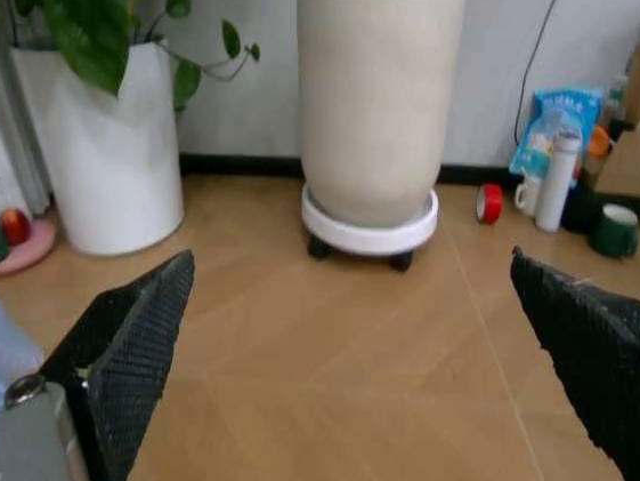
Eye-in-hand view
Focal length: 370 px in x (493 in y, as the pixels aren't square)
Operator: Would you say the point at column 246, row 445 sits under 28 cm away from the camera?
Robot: no
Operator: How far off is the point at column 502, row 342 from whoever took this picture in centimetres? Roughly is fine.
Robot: roughly 83 cm
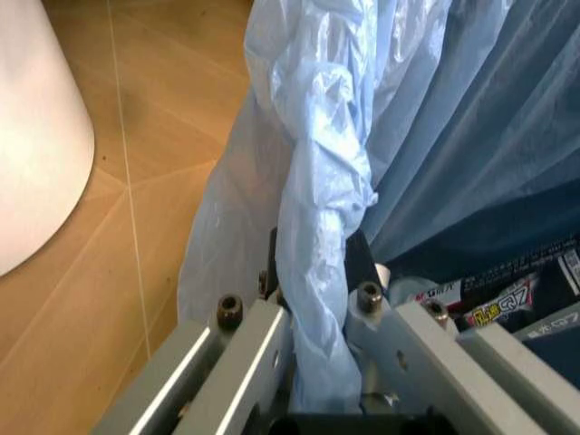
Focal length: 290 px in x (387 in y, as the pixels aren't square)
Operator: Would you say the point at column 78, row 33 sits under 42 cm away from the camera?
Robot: no
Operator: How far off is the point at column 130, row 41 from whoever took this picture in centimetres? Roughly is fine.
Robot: roughly 63 cm
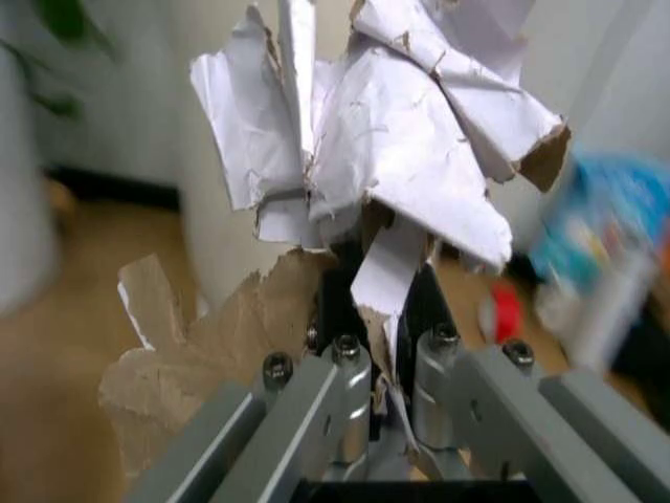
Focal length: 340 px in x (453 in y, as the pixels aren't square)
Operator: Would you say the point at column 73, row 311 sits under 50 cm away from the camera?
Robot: no
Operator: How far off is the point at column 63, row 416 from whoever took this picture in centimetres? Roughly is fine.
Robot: roughly 57 cm
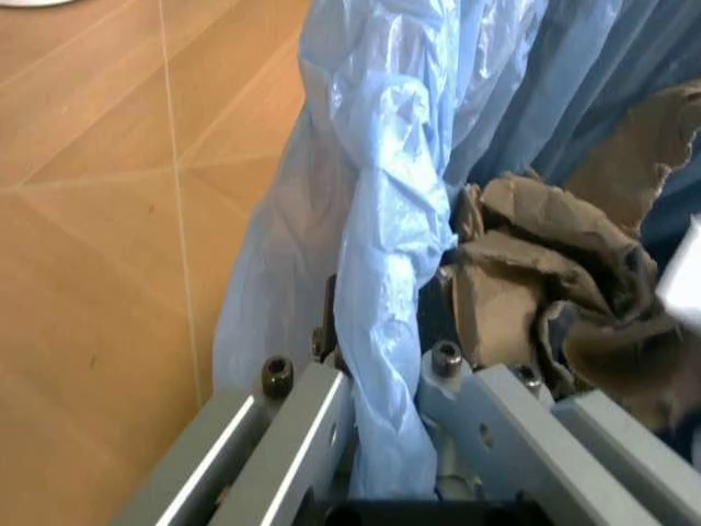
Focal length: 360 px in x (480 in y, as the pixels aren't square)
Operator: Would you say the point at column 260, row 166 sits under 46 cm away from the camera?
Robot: no
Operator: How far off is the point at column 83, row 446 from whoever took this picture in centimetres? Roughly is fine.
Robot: roughly 37 cm
